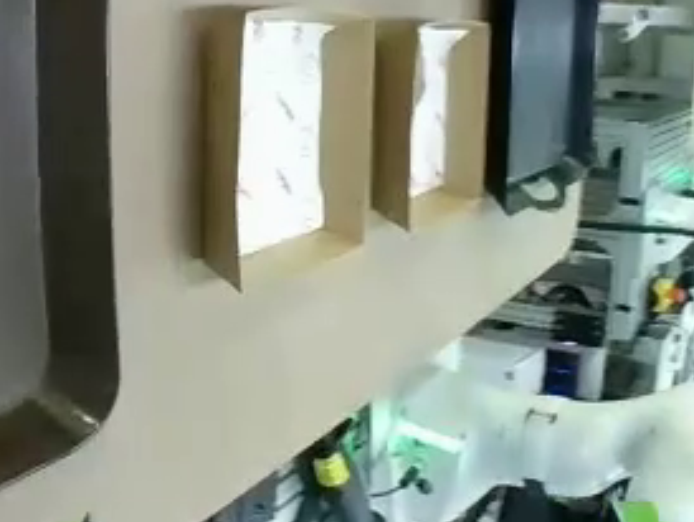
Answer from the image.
If I'm looking through this camera, how far away is the point at (41, 290)? Tell me briefly. -> It's about 0.386 metres away.
In this photo, does the point at (26, 77) lie less than 0.8 metres from the point the shot was taken from? -> yes
Which one is deeper in the image, the point at (59, 457) or the point at (252, 328)? Tell me briefly. -> The point at (252, 328) is further.
The point at (343, 406) — depth? Tell me briefly. -> Close to 0.660 metres.
Could you estimate how far the point at (345, 74) is from the camera? Tell me briefly. -> 0.556 metres from the camera.
Find the depth of the point at (682, 282). Tell me briefly. -> About 2.734 metres from the camera.
